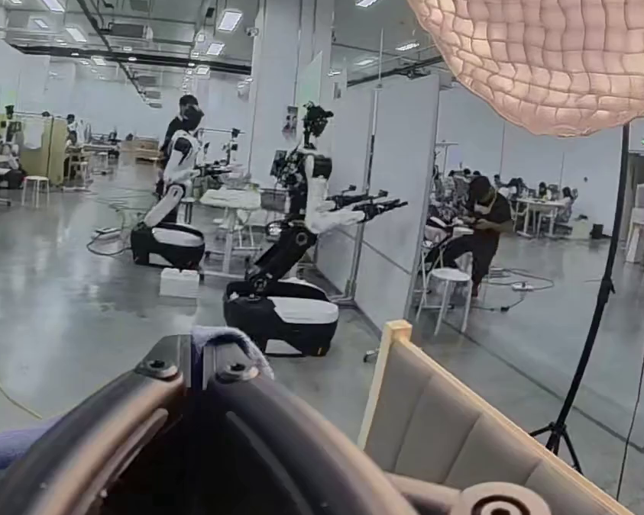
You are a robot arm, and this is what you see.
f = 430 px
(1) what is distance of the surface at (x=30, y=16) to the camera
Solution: around 513.0 cm
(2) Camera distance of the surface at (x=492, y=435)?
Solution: around 72.0 cm
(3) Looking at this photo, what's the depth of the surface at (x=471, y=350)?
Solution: around 320.8 cm
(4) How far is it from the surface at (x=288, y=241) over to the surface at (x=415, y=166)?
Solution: around 92.5 cm
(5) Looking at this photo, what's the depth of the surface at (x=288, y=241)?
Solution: around 266.8 cm
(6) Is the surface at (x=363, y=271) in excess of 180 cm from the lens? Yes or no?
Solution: yes
